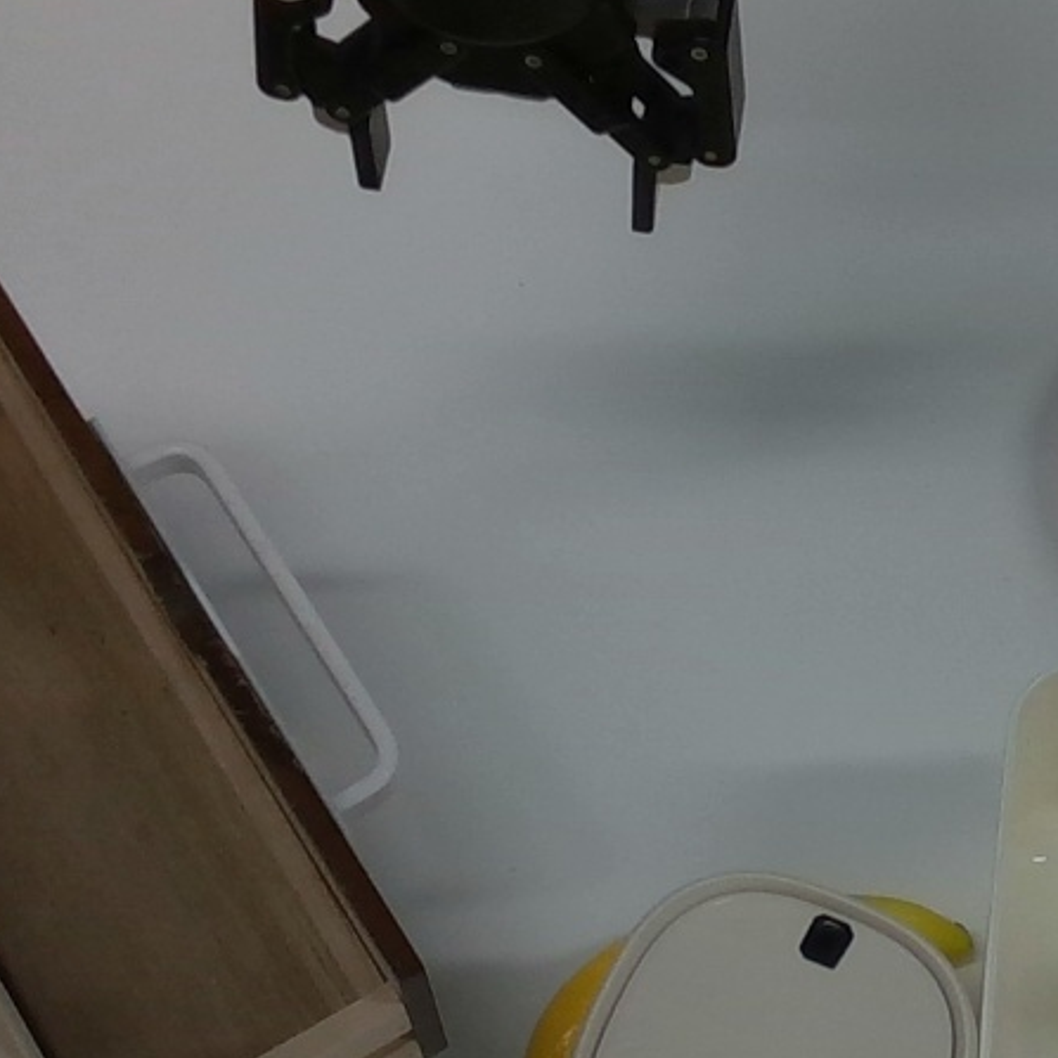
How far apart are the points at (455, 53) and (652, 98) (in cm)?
7.4
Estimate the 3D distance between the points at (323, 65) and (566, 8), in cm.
11.2
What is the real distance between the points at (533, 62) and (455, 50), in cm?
2.3
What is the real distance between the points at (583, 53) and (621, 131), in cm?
3.5
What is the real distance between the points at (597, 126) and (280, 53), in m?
0.099
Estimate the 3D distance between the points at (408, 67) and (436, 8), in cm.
5.7
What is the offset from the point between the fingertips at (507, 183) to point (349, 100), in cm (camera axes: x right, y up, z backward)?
-4.2, 1.4, 5.0
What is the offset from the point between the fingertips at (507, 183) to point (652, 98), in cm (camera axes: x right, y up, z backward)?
5.2, 1.8, 3.8
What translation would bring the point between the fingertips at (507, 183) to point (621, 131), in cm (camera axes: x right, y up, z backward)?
4.4, 0.3, 5.3
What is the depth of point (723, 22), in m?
0.635
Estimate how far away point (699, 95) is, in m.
0.644
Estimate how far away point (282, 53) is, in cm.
64.8
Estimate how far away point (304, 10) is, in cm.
63.0
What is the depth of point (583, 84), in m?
0.641
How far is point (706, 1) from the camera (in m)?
0.627
